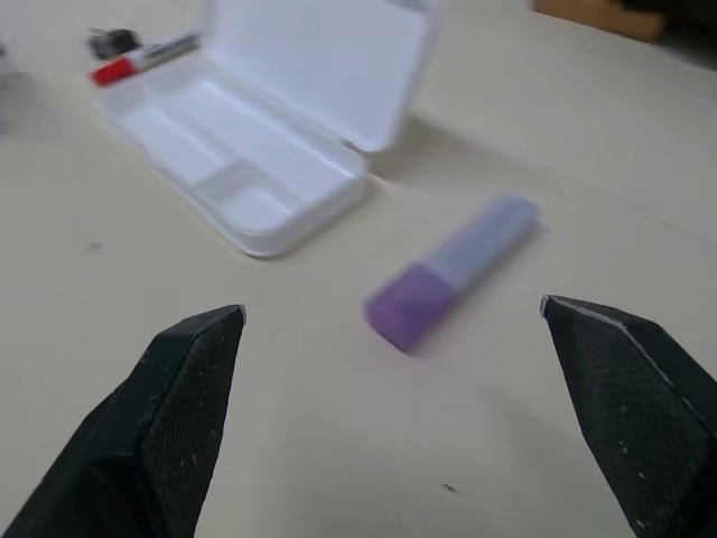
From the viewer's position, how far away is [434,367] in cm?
18.6

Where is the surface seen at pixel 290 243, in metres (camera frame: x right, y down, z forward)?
(-0.033, -0.013, 0.236)

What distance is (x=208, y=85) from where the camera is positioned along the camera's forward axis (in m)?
0.328

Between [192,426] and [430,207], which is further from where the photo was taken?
[430,207]

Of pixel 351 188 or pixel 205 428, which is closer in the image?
pixel 205 428

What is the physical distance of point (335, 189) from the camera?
24.2 centimetres

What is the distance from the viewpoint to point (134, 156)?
0.292 metres

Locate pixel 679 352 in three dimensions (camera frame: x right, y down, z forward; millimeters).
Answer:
(52, 13, 69)

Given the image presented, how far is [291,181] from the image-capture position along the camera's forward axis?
25.9 centimetres

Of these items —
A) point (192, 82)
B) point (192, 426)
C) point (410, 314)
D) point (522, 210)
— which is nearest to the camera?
point (192, 426)

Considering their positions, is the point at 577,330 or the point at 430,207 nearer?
the point at 577,330

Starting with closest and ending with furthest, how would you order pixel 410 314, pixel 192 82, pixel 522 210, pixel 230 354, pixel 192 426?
pixel 192 426, pixel 230 354, pixel 410 314, pixel 522 210, pixel 192 82

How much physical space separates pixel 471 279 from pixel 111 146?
25.6 centimetres

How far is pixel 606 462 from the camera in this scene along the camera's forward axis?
77mm

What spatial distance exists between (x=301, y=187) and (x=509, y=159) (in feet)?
0.441

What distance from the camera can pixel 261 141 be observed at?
0.283m

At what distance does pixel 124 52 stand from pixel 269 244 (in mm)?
293

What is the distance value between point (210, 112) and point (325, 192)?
0.426 feet

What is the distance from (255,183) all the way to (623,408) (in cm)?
23.1

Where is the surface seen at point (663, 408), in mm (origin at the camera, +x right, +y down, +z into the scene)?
(46, 20, 64)

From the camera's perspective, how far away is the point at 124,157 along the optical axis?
0.292 m

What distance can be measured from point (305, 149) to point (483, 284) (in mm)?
139

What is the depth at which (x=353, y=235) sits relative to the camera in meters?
0.241
